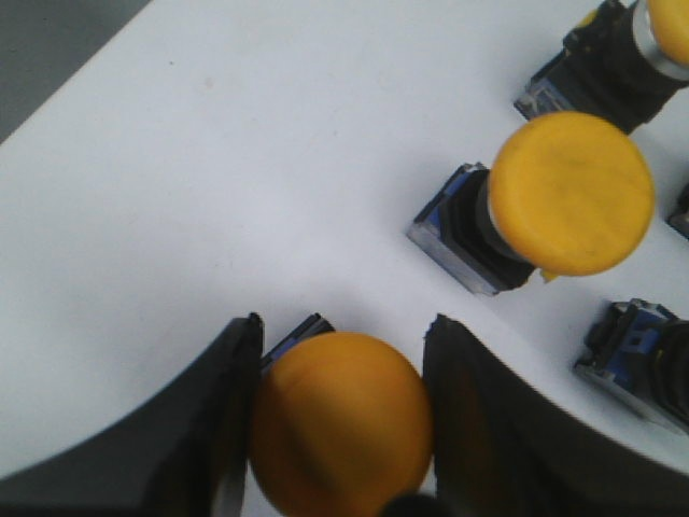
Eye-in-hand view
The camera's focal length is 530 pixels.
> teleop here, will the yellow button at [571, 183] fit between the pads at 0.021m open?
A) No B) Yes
A
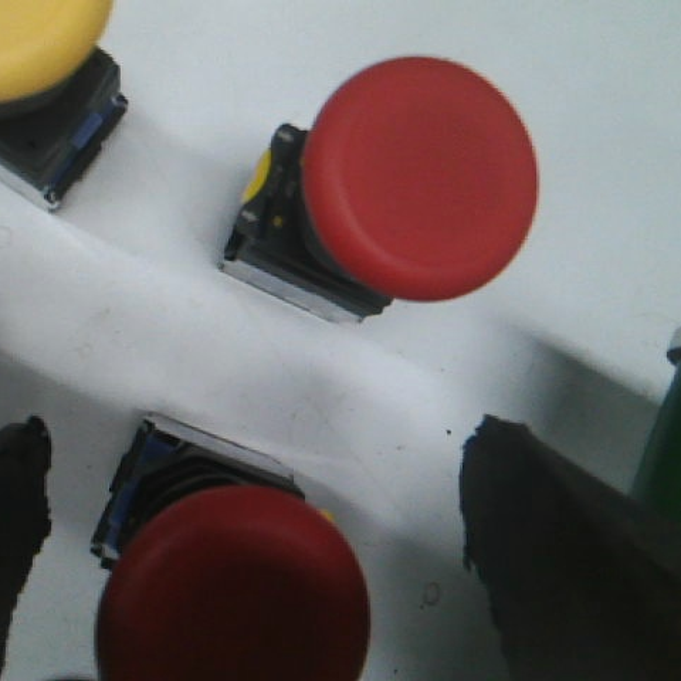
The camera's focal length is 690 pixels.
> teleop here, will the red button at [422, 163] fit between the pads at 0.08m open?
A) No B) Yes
B
